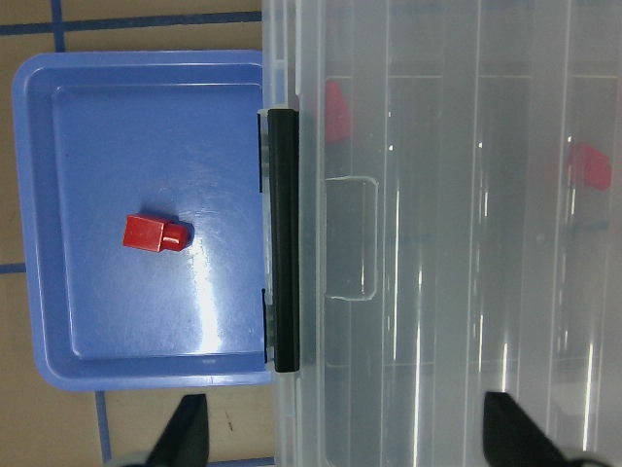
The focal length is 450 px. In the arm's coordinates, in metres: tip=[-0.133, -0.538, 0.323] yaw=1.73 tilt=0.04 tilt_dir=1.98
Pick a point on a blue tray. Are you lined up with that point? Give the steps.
Blue tray: at (123, 133)
Spot straight below the gripper: (313, 260)
Error right in the picture ≈ -0.193 m
Error up in the picture ≈ 0.133 m
Picture right, in the arm's axes = (cos(yaw), sin(yaw)) = (cos(1.73), sin(1.73)) = (-0.159, 0.987)
Picture up, in the arm's axes = (-sin(yaw), cos(yaw)) = (-0.987, -0.159)
Move = error right * picture right + error up * picture up = -0.193 * (-0.159, 0.987) + 0.133 * (-0.987, -0.159) = (-0.101, -0.212) m
New position = tip + move = (-0.133, -0.538) + (-0.101, -0.212) = (-0.234, -0.750) m
Length of the move = sqrt((-0.101)^2 + (-0.212)^2) = 0.235 m
Lined up (within 0.02 m)? 0.235 >= 0.02, so no
